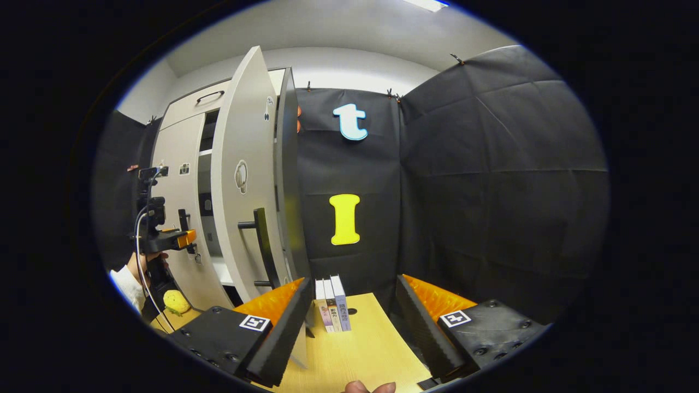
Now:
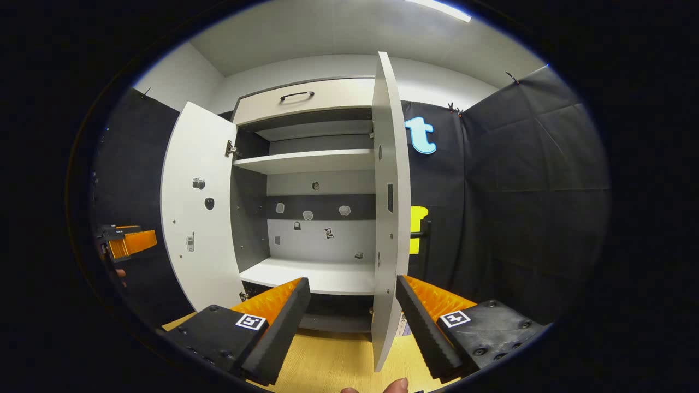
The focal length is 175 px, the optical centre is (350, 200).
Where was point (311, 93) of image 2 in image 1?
[221, 92]
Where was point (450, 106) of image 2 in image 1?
[388, 92]
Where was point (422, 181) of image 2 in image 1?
[353, 168]
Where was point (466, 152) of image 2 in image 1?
[402, 137]
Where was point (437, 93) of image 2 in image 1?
[380, 81]
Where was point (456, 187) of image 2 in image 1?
[390, 173]
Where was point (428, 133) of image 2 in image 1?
[359, 119]
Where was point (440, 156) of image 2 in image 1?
[373, 142]
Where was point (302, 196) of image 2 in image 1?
hidden
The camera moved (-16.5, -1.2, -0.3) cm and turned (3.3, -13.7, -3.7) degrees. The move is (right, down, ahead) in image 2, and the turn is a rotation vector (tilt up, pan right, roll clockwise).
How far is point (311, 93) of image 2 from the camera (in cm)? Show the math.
In image 1: (221, 92)
Lens distortion: too large to triangulate
Depth ≈ 42.7 cm
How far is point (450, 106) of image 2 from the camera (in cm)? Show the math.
In image 1: (388, 92)
Lens distortion: too large to triangulate
Depth ≈ 94.5 cm
